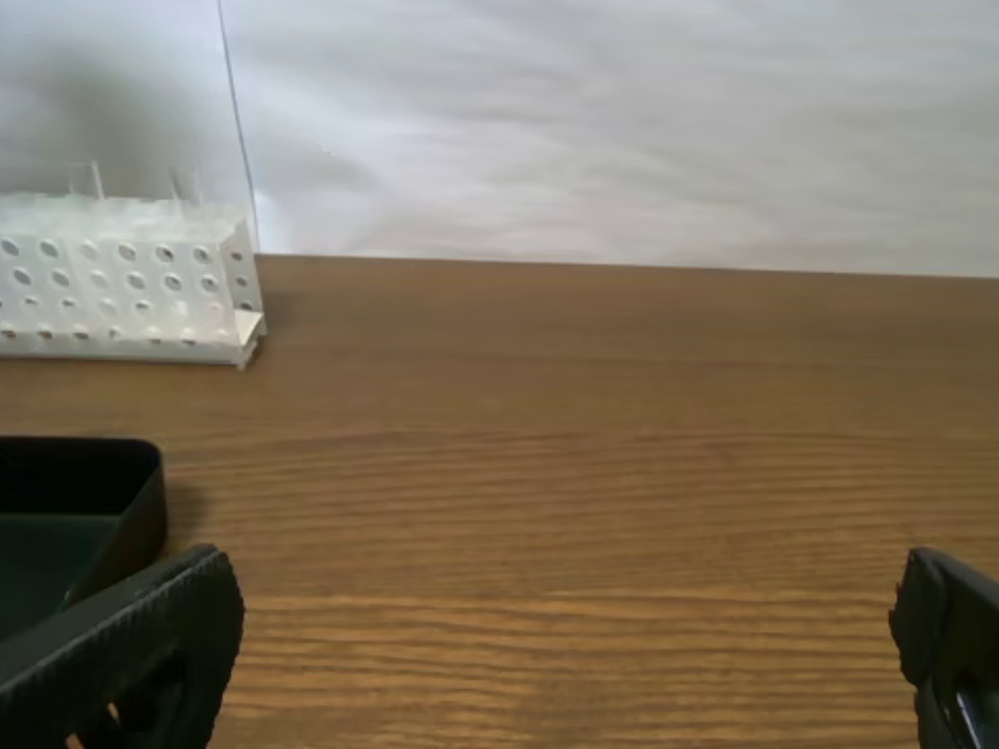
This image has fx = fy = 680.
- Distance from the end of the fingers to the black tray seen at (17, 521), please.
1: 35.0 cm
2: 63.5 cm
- 1
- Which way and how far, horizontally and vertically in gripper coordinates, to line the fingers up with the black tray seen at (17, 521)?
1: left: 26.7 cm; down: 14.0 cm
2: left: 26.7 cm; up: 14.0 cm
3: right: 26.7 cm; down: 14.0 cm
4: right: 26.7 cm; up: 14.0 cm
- 1
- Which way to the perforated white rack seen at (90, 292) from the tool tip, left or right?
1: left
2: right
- 1
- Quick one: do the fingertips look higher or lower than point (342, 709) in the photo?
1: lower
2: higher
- 2
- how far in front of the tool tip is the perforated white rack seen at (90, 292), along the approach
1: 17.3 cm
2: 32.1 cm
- 2
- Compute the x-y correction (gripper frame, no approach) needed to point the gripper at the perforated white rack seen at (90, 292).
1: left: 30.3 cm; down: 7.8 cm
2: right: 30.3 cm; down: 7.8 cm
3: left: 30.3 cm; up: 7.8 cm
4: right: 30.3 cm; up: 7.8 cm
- 1
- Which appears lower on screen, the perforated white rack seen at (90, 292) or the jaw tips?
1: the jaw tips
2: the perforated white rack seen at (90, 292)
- 1
